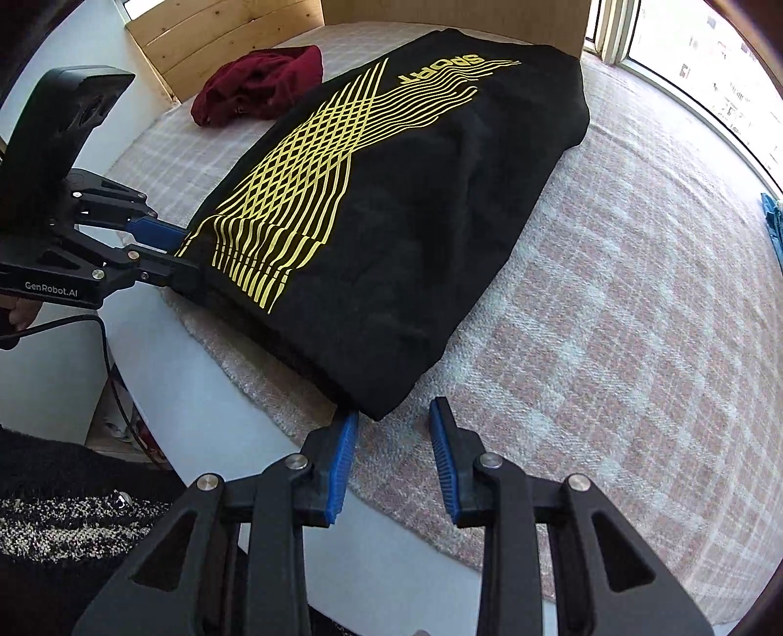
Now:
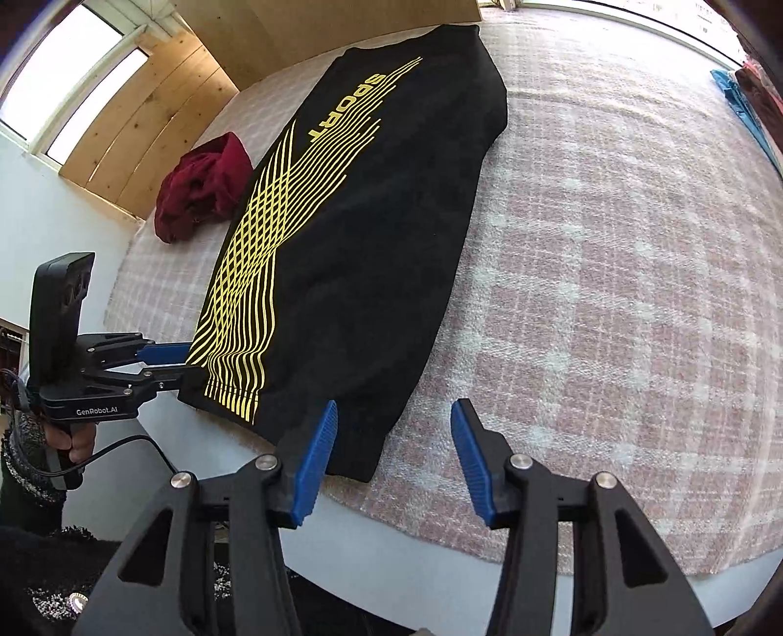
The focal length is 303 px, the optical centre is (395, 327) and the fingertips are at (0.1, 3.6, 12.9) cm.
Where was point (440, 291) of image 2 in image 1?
[496, 255]
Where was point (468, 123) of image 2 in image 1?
[554, 125]
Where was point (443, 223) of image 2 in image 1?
[511, 197]
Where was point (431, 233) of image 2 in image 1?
[498, 200]
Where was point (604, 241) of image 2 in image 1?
[635, 269]
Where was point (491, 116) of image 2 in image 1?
[575, 129]
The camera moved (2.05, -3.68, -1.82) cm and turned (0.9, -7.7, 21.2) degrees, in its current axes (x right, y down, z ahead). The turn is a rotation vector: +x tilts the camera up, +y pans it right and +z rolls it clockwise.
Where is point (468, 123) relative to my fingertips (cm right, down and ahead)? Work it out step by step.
In image 1: (554, 125)
Lens distortion: too large to triangulate
Estimated depth ≈ 17.0 cm
Right of the camera ≈ 5.0 cm
Down from the camera ≈ -14.1 cm
From the fingertips = (right, down, depth) − fingertips = (5.0, -14.1, 17.0) − (0.1, 3.6, 12.9) = (4.9, -17.7, 4.1) cm
If I closed now, would that point be between the fingertips? no
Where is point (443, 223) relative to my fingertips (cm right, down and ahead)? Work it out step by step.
In image 1: (511, 197)
Lens distortion: too large to triangulate
Estimated depth ≈ 16.4 cm
Right of the camera ≈ 2.8 cm
Down from the camera ≈ -5.9 cm
From the fingertips = (right, down, depth) − fingertips = (2.8, -5.9, 16.4) − (0.1, 3.6, 12.9) = (2.7, -9.5, 3.5) cm
If I closed now, would that point be between the fingertips? no
